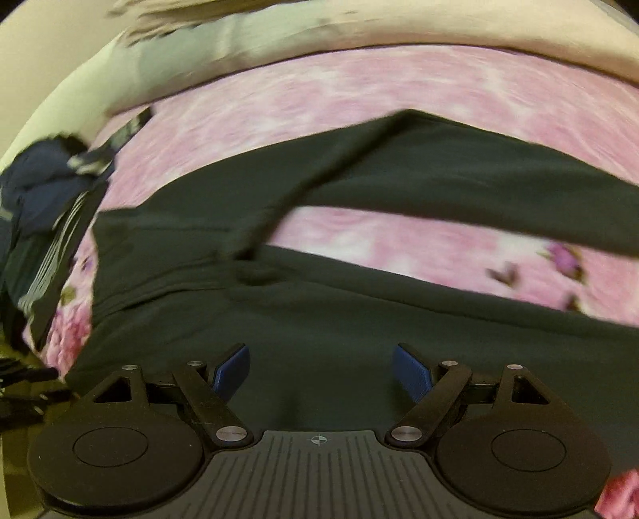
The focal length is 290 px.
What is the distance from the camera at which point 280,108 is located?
0.435 meters

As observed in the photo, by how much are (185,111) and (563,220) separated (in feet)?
2.349

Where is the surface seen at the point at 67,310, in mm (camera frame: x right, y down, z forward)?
(-434, 57, 391)

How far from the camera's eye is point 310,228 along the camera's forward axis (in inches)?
11.92

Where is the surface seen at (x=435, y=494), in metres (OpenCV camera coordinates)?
(0.021, 0.037, 0.038)

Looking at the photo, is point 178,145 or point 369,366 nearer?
point 369,366

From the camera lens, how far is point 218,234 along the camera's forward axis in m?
0.321

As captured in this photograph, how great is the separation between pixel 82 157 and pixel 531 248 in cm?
83.2

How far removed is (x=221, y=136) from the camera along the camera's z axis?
0.448 metres

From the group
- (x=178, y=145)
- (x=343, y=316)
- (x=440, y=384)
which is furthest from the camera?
(x=178, y=145)

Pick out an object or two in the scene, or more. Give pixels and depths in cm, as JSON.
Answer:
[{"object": "dark green sweatshirt", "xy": [360, 319], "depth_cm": 24.4}, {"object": "pink floral bedspread", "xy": [399, 100], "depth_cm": 36.5}]

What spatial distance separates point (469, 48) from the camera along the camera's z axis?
0.388 metres

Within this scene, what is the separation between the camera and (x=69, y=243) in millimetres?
462

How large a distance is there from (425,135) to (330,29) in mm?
391

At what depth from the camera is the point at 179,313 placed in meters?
0.299

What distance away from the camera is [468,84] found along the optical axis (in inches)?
13.58

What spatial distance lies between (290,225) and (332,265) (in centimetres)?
7.2
